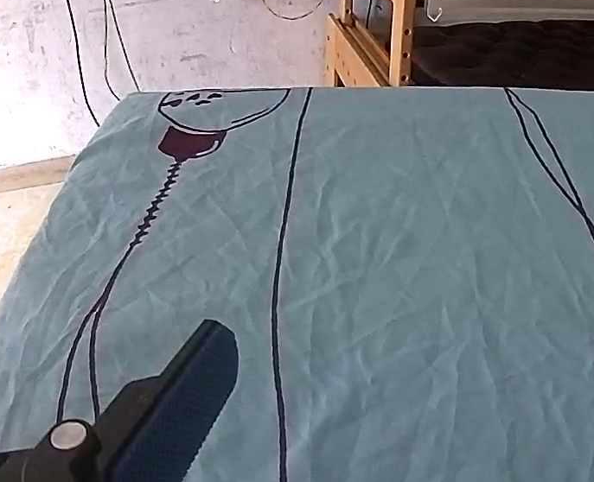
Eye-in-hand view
> For this photo, is the surface at (x=438, y=19) or the surface at (x=591, y=139) closer to the camera?
the surface at (x=591, y=139)
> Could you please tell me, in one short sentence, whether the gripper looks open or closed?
I can't tell for sure, because only one of the gripper's fingers is clearly in view.
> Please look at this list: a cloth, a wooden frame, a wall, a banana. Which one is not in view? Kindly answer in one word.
Banana
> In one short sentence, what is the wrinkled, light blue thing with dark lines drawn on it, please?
It is a cloth covering a flat surface, like a tablecloth.
> Depth difference? the surface at (x=294, y=16) vs. the surface at (x=240, y=321). Use metres.
1.257 m
> Is the tablecloth @ (x=450, y=244) less than 0.2 m from the camera? (Y/N)
N
